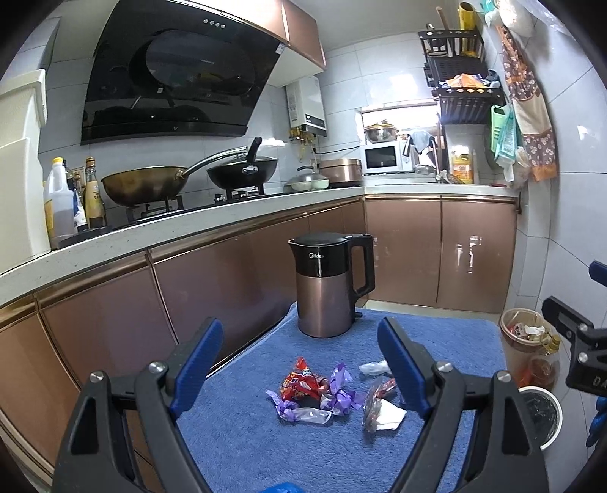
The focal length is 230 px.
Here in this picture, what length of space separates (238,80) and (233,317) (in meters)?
1.029

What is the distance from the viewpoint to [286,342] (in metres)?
0.543

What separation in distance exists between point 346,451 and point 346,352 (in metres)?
0.249

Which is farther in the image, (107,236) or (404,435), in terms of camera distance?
(107,236)

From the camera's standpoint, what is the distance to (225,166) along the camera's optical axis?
2.693 feet

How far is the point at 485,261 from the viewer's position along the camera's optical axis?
956 millimetres

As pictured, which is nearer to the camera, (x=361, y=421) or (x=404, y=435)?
(x=404, y=435)

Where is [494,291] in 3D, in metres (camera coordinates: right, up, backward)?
(1.082, -0.203, -0.954)

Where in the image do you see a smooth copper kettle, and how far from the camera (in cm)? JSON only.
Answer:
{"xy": [326, 288], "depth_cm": 52.4}

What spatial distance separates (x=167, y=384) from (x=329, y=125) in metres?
2.067

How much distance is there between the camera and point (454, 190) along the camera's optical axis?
0.967 metres

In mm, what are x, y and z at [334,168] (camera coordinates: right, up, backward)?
(238, 613, -1558)

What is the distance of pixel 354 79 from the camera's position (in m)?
1.506

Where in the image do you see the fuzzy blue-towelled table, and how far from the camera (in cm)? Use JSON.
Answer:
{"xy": [436, 333], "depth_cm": 47.2}

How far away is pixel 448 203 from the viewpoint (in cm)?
100.7

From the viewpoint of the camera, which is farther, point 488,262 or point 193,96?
point 488,262

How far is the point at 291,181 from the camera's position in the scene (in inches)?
57.87

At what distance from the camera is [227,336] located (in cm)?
54.4

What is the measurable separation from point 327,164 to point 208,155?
2.834 feet
